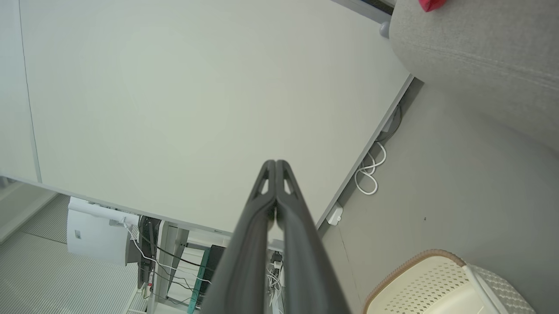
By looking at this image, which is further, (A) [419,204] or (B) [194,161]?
(B) [194,161]

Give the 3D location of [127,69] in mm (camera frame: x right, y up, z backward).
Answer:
(-452, 265, -634)

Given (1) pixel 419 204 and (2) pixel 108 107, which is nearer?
(1) pixel 419 204

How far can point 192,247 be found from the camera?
210.0cm

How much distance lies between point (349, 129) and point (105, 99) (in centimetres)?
82.4

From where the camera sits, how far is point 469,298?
1.331 feet

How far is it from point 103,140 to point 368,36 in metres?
0.947

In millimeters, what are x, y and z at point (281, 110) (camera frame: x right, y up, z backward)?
(12, 153, -721)

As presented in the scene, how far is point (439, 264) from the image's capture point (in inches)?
15.45

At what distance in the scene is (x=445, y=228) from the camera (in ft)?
1.678

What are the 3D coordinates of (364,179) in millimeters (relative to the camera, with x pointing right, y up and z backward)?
(358, -94, -882)

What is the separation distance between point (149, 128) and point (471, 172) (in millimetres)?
944

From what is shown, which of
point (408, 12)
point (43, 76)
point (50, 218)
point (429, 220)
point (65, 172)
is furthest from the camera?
point (50, 218)

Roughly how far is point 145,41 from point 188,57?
0.122m

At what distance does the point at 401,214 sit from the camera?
65.1 centimetres

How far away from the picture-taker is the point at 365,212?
0.813m

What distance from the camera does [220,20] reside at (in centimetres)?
58.4

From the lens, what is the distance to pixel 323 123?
748 millimetres

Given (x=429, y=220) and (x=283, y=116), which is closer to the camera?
(x=429, y=220)

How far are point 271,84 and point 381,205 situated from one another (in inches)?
21.99

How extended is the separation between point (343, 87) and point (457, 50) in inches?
18.64

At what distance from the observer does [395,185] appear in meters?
0.712

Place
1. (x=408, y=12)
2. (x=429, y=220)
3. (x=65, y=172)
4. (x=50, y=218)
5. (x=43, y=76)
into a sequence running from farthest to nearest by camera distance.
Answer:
(x=50, y=218) → (x=65, y=172) → (x=43, y=76) → (x=429, y=220) → (x=408, y=12)
